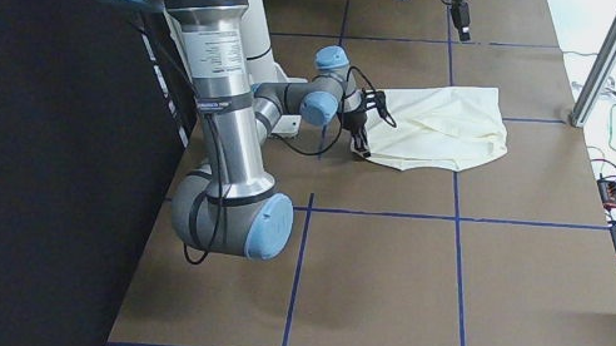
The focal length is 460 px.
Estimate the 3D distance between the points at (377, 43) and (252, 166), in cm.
112.8
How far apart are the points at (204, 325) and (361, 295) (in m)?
0.366
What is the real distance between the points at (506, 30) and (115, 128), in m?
1.399
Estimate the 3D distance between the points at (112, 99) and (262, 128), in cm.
36.0
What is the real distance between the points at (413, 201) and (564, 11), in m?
1.341
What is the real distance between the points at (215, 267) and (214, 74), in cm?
60.1
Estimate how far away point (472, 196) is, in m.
1.285
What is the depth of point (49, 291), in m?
0.900
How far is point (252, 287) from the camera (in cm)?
111.6
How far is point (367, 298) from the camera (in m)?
1.102
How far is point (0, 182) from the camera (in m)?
0.759
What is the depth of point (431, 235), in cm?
121.0
